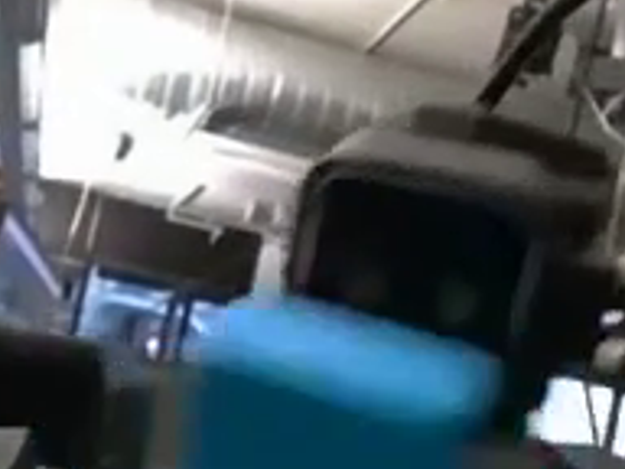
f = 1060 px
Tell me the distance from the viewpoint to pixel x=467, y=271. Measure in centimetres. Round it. 20 centimetres
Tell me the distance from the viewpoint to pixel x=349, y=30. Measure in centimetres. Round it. 449 centimetres
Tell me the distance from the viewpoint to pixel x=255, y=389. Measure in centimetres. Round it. 9 centimetres
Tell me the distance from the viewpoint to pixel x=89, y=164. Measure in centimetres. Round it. 524 centimetres
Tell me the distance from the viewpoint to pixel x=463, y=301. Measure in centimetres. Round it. 20 centimetres
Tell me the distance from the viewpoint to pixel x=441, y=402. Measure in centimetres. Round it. 9 centimetres
